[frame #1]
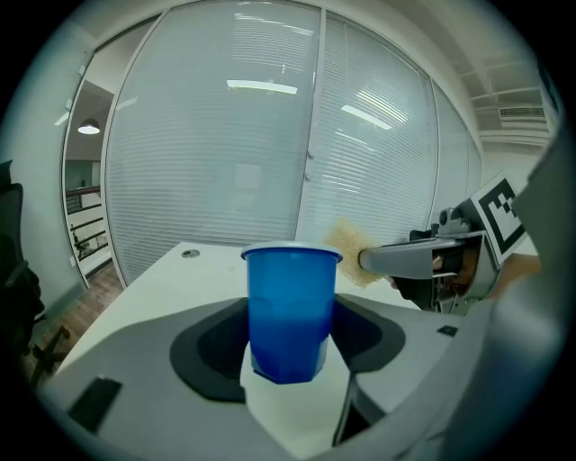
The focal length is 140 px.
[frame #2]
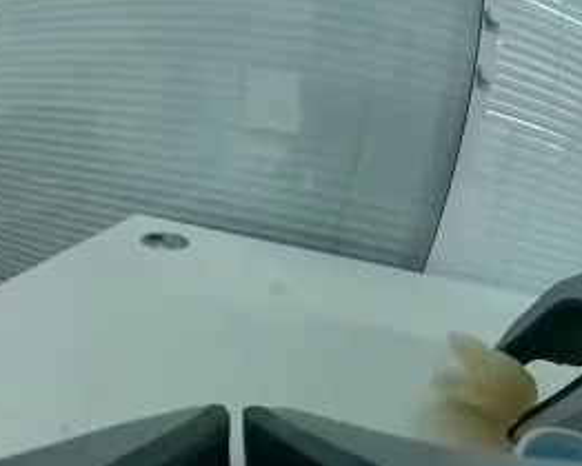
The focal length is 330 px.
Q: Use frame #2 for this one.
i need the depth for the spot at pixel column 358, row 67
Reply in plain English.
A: The photo places the spot at pixel column 358, row 67 at a depth of 0.487 m.
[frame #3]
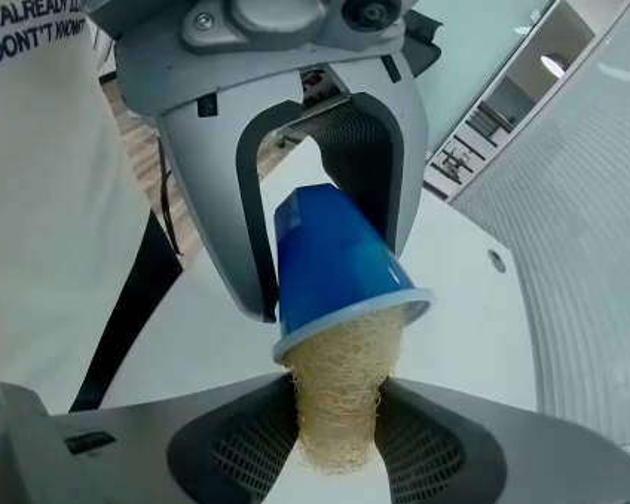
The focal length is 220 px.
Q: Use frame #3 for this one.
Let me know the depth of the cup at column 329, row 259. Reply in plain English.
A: Along the camera's viewing axis, the cup at column 329, row 259 is 0.079 m out.
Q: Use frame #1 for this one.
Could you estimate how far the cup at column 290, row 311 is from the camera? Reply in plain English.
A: The distance between the lens and the cup at column 290, row 311 is 0.079 m.
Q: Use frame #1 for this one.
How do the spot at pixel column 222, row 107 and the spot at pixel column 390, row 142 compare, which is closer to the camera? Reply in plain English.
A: Measured from the camera, the closer of the spot at pixel column 222, row 107 and the spot at pixel column 390, row 142 is the spot at pixel column 222, row 107.
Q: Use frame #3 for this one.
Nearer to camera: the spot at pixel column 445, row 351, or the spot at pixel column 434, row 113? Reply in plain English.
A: Of the two, the spot at pixel column 445, row 351 and the spot at pixel column 434, row 113, the one nearest the camera is the spot at pixel column 445, row 351.
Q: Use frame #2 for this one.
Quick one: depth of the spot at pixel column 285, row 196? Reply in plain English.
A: The spot at pixel column 285, row 196 has a depth from the camera of 0.550 m.
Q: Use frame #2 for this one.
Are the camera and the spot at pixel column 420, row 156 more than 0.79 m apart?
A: Nope
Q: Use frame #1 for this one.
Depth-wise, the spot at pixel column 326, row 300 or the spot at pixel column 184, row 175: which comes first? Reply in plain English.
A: From the camera's viewpoint, the closer of the spot at pixel column 326, row 300 and the spot at pixel column 184, row 175 is the spot at pixel column 326, row 300.
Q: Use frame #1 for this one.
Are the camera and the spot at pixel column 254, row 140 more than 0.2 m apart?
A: Yep
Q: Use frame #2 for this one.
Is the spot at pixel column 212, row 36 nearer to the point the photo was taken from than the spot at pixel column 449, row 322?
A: Nope
